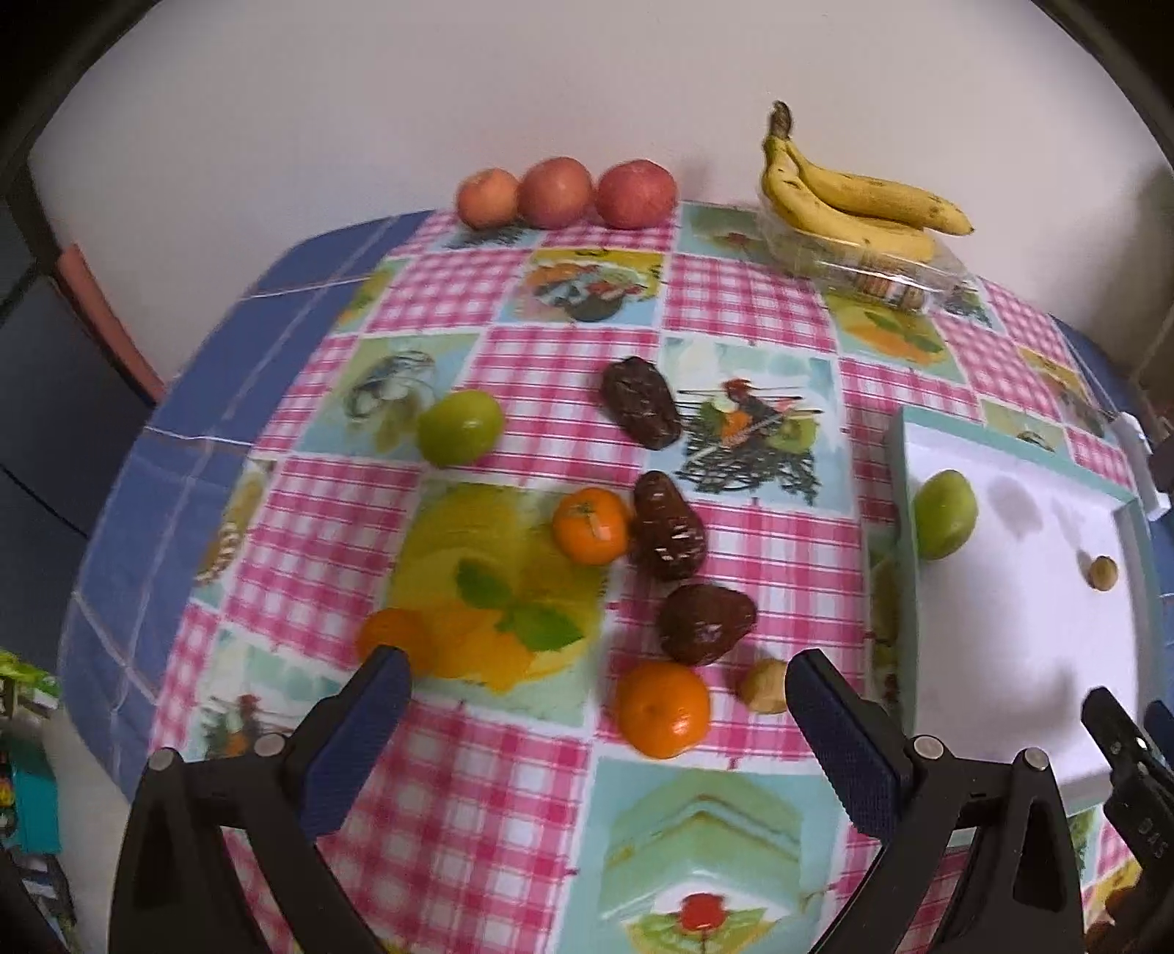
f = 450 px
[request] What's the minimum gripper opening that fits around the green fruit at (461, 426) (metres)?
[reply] Maybe 0.050 m.
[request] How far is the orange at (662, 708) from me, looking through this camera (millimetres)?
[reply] About 150 mm.
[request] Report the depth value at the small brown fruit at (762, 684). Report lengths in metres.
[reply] Its depth is about 0.160 m.
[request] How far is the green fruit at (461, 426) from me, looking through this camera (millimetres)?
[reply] That's 219 mm.
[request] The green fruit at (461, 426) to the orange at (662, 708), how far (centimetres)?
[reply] Best guess: 16.2 cm.
